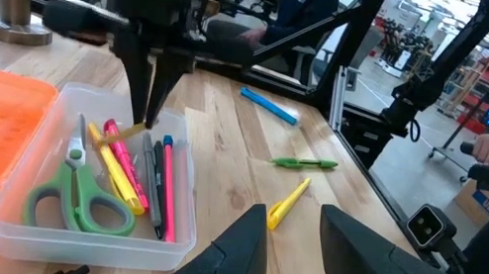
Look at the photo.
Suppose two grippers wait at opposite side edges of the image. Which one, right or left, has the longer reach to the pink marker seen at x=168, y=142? right
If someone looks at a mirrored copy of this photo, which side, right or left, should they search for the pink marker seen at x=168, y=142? right
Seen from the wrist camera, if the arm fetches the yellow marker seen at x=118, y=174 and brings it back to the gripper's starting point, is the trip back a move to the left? no
